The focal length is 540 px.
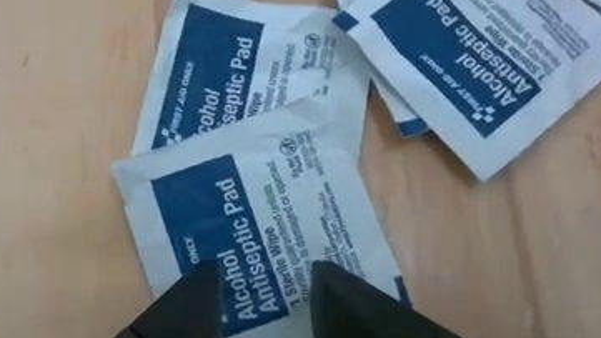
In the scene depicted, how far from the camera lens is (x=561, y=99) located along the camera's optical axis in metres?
0.13

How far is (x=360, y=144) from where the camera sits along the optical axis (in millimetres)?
125

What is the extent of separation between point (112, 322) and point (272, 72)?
0.219 ft

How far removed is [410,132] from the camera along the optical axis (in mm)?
125

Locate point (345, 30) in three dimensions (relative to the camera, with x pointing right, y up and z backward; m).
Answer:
(0.010, 0.032, -0.129)

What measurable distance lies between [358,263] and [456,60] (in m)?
0.05

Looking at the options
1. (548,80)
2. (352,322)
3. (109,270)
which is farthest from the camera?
(548,80)

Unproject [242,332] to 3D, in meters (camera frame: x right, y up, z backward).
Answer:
(-0.012, -0.034, -0.110)

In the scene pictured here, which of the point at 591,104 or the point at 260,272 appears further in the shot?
the point at 591,104

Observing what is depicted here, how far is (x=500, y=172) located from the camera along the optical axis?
0.13 meters

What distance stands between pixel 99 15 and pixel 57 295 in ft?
0.23

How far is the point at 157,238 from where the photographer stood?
0.11 metres

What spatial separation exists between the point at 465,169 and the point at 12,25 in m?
0.11

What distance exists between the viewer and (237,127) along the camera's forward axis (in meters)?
0.12

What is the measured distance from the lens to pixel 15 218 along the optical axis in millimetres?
113

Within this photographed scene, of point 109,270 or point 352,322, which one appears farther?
point 109,270

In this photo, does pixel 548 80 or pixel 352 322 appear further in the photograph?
pixel 548 80

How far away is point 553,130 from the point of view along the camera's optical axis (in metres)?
0.13

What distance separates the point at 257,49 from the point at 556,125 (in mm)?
70

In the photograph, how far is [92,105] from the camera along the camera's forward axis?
122 millimetres

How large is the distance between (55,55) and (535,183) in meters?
0.11

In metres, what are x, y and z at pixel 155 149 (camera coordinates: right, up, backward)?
(-0.033, 0.005, -0.119)

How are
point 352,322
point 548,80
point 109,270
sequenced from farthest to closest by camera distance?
point 548,80
point 109,270
point 352,322
